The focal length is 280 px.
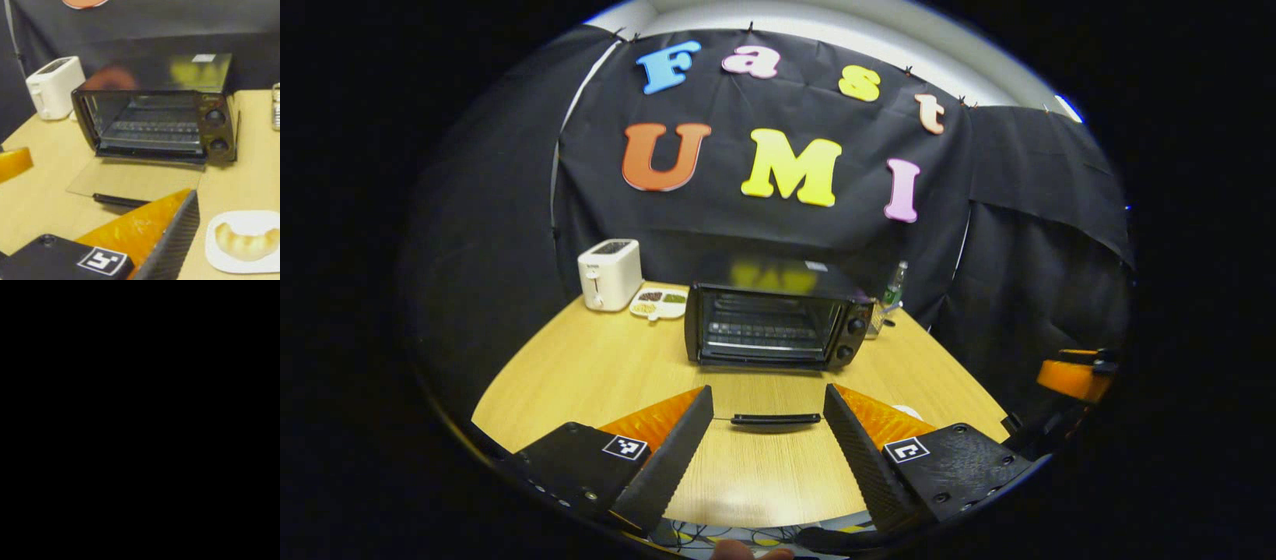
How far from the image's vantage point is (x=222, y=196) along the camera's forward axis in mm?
487

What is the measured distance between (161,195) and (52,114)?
0.540 m

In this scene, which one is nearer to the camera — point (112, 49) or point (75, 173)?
point (75, 173)

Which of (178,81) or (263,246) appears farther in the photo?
(178,81)

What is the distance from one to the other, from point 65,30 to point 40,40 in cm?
15.6

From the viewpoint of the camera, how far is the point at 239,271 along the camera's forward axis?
1.105ft

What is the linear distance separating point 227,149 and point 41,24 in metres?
0.988

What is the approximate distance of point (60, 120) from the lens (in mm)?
930

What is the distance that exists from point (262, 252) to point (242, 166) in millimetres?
235

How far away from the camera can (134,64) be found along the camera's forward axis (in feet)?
2.316

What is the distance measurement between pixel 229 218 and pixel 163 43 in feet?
2.541

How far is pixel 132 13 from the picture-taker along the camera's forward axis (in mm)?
946

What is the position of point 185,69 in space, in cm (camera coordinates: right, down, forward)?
(10.0, -18.2, 60.4)

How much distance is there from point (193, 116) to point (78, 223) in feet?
1.320

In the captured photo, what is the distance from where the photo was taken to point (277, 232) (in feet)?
1.210

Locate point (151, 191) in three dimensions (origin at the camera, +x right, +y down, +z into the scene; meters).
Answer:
(0.017, 0.116, 0.548)

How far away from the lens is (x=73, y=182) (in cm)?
62.7

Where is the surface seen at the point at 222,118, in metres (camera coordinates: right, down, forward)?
(0.156, -0.047, 0.499)

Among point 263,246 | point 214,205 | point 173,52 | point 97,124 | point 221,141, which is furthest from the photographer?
point 173,52

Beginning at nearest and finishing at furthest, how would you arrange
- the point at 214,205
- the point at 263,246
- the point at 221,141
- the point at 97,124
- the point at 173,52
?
the point at 263,246 → the point at 214,205 → the point at 221,141 → the point at 97,124 → the point at 173,52

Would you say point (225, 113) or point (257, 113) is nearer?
point (225, 113)

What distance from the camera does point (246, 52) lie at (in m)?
0.876

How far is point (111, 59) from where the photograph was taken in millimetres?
1069
